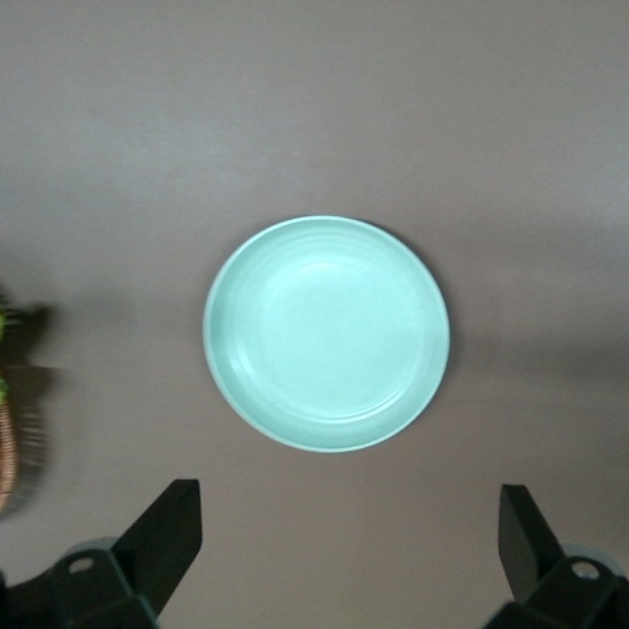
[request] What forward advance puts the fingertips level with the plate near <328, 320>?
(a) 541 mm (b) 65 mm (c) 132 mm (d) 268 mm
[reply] d
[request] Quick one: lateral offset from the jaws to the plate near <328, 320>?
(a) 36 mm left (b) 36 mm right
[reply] a
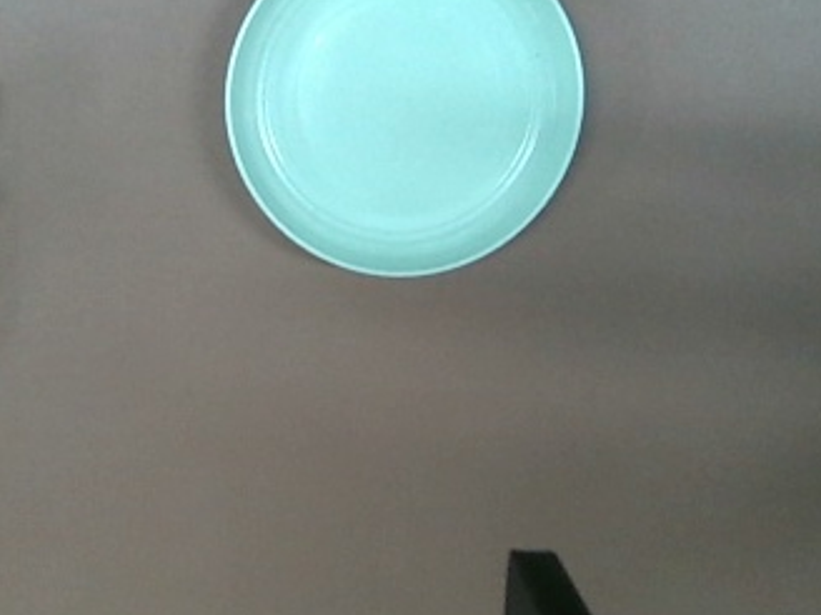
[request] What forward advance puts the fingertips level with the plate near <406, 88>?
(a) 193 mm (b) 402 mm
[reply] b
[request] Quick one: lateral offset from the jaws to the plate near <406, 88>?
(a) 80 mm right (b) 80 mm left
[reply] a
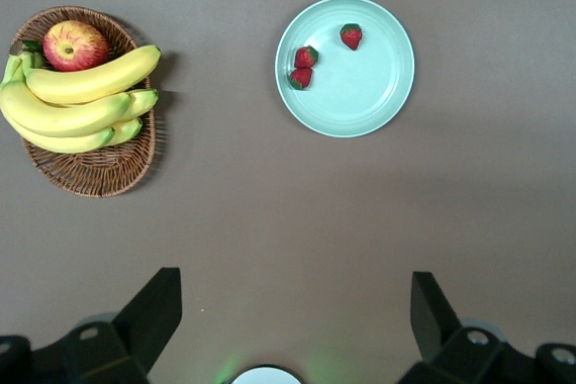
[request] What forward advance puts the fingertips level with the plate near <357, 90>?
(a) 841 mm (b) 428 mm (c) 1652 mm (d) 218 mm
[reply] b
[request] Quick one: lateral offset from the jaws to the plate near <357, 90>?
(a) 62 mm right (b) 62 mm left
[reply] a
